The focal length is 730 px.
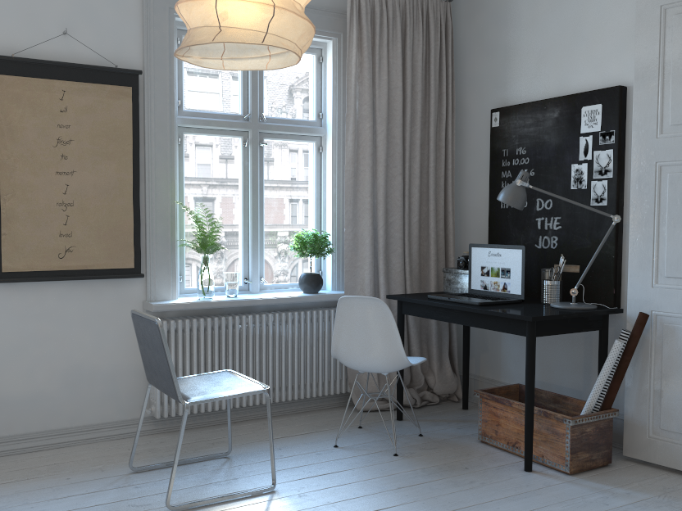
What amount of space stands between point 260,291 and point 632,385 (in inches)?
85.4

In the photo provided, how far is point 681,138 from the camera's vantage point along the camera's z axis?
3.46 m

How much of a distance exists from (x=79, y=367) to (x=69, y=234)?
0.72m

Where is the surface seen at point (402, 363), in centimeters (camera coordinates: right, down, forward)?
(32, 55, 374)

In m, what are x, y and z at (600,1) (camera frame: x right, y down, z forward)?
(1.40, -1.37, 3.99)

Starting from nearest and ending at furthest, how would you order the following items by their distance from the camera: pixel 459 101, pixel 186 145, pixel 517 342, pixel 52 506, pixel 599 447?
1. pixel 52 506
2. pixel 599 447
3. pixel 186 145
4. pixel 517 342
5. pixel 459 101

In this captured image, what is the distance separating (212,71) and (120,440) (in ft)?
7.21

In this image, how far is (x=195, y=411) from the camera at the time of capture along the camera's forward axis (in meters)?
4.08

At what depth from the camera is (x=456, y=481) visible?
3371 millimetres

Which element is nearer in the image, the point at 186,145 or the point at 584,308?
the point at 584,308

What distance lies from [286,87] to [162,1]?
3.08 feet

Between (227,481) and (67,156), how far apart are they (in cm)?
186

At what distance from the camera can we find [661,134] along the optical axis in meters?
3.53

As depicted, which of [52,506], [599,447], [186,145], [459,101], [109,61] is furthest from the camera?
[459,101]

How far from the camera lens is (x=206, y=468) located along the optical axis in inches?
137

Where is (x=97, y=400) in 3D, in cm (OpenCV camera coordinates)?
(-134, 79, 393)

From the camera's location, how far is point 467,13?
4.88 meters

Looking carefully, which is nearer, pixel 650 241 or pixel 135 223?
pixel 650 241

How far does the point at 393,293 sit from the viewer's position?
4.64m

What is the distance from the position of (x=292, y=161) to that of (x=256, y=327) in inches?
43.6

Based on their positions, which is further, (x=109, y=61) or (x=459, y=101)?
(x=459, y=101)

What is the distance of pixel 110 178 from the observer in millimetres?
3879

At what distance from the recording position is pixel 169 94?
4.05 metres
